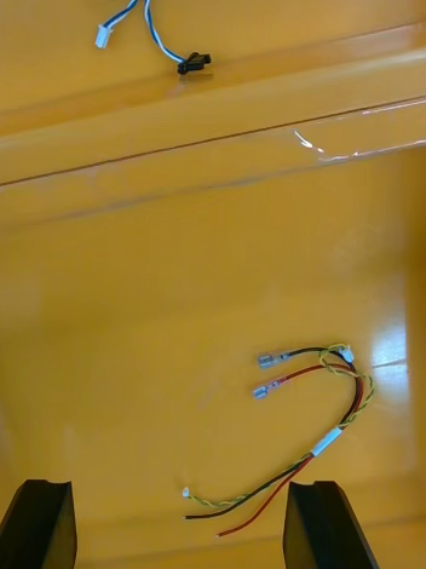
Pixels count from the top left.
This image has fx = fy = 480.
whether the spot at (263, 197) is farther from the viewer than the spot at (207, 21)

yes

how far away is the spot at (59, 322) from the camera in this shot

The estimated depth of the spot at (59, 322) from the camera is 25.5 centimeters.

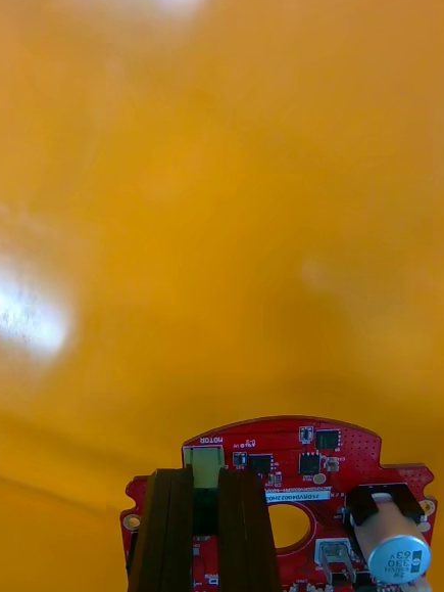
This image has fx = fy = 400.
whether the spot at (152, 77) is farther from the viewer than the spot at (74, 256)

no

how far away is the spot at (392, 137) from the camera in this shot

The estimated depth of the spot at (392, 137) from the camera is 12.4 centimeters.

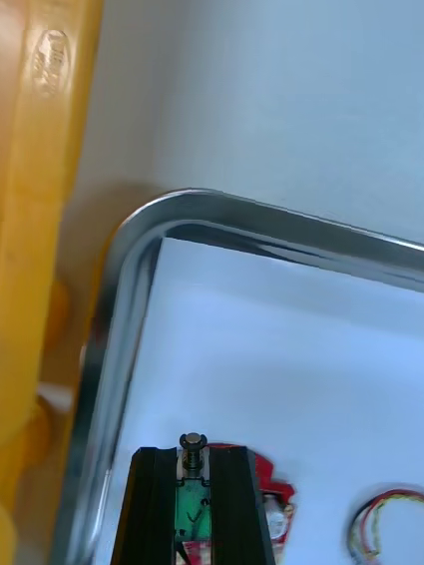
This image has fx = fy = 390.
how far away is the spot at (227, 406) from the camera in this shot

The estimated depth of the spot at (227, 406) from the camera is 20.9 centimeters.

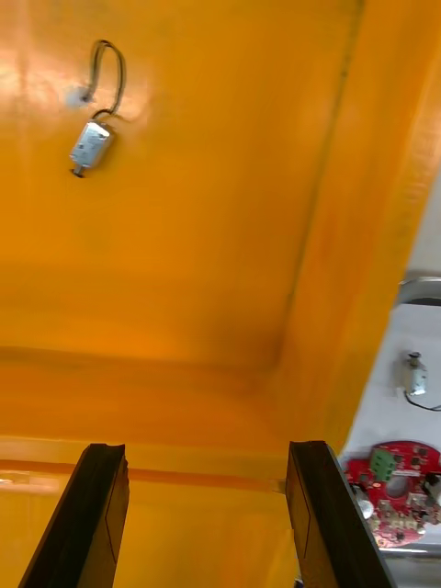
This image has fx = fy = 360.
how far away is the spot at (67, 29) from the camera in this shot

The estimated depth of the spot at (67, 29) from the camera is 16.3 centimeters.

